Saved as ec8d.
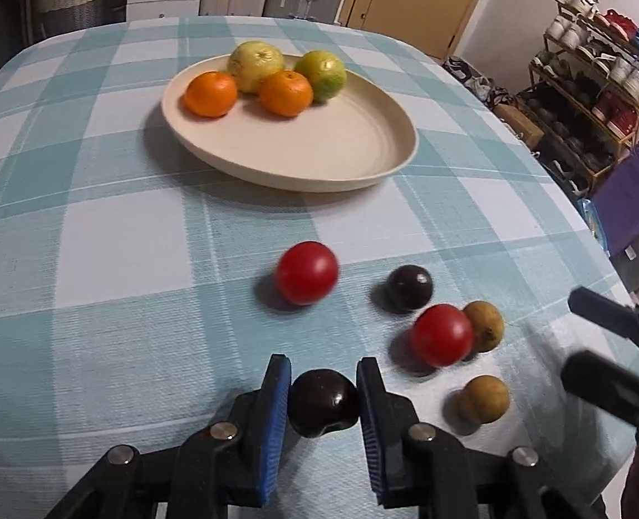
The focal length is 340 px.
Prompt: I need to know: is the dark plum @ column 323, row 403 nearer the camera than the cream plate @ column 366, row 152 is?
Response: yes

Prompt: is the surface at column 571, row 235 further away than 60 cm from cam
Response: no

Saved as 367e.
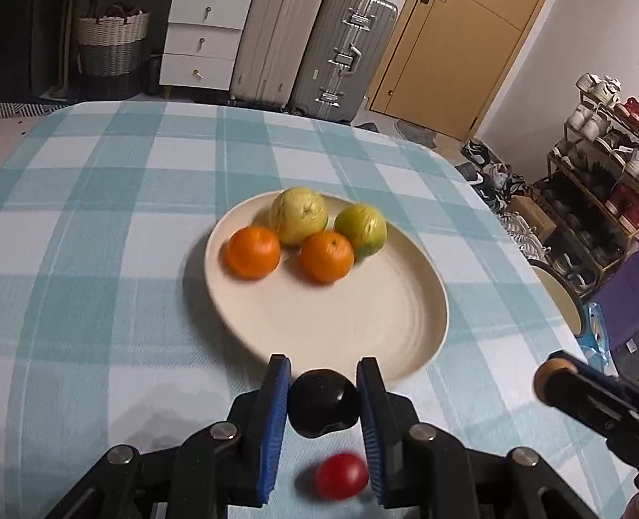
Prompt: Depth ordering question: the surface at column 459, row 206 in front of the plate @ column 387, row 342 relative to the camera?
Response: no

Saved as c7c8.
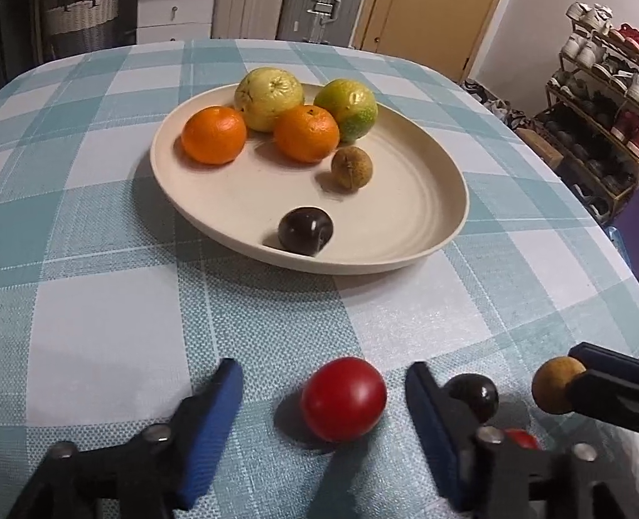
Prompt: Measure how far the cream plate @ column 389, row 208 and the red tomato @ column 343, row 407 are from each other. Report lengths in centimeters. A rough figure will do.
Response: about 14 cm

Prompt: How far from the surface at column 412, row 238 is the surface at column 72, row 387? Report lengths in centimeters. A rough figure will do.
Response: about 19 cm

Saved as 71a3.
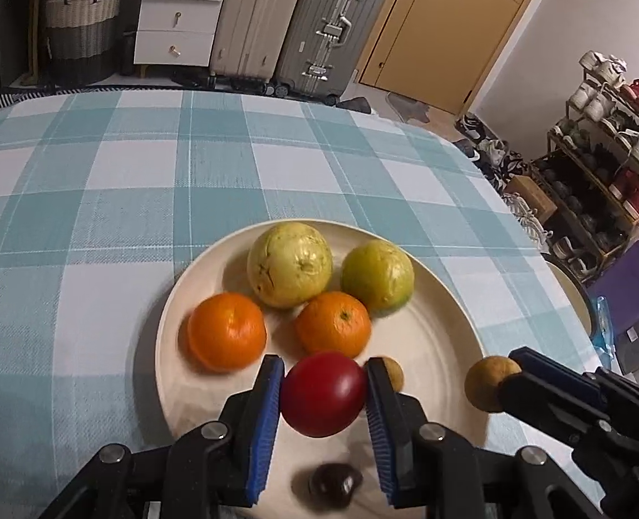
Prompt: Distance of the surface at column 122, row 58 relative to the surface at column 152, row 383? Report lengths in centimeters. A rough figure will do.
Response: about 162 cm

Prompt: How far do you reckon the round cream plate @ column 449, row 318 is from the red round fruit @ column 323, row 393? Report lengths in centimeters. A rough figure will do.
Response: about 15 cm

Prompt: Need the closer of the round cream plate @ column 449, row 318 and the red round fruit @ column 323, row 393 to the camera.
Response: the red round fruit

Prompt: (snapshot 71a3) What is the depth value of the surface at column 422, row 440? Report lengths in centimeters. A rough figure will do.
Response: about 8 cm

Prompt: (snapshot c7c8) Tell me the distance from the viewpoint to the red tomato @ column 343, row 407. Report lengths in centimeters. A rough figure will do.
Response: about 10 cm

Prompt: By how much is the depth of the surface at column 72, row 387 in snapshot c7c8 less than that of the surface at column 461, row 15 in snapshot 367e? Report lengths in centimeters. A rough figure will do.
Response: 156 cm

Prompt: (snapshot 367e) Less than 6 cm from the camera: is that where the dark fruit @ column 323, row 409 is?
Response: no

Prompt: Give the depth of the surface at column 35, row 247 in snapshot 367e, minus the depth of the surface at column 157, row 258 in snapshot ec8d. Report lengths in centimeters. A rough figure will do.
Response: 5 cm

